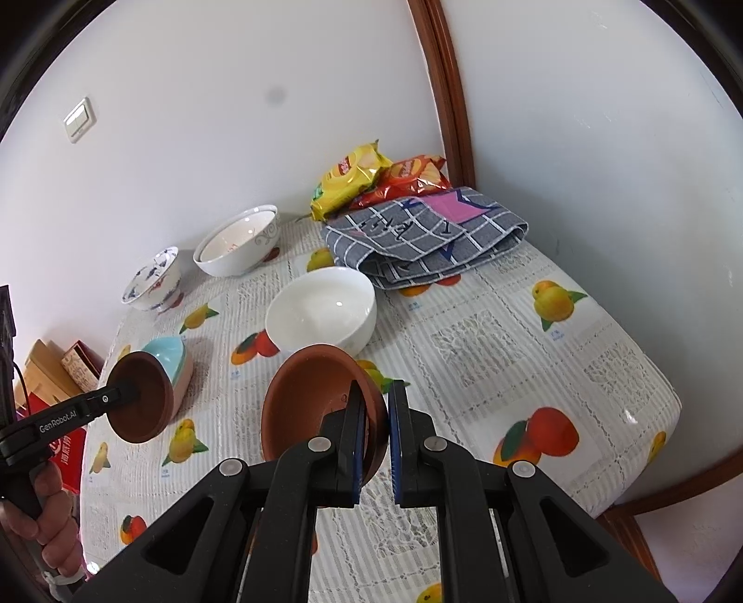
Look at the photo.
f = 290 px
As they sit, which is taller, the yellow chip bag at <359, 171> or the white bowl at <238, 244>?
the yellow chip bag
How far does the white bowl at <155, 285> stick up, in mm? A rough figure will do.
approx. 82 millimeters
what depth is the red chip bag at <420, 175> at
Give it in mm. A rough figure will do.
approx. 461 millimeters
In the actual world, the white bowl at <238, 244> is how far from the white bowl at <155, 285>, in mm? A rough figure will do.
approx. 208 millimeters
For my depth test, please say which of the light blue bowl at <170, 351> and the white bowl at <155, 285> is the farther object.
the white bowl
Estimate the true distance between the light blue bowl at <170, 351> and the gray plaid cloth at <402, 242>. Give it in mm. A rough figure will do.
approx. 394 millimeters
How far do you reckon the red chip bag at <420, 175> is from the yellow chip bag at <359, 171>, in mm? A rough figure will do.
approx. 110 millimeters
